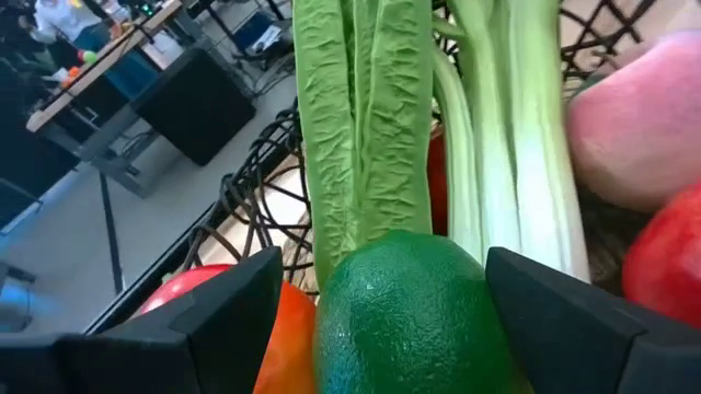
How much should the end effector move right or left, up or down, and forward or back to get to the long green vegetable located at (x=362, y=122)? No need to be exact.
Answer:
left: 0 in, up: 1 in, forward: 3 in
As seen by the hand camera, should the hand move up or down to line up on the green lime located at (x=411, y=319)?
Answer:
down
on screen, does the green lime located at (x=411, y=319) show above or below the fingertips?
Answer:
below
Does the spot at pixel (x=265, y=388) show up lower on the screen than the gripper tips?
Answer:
yes
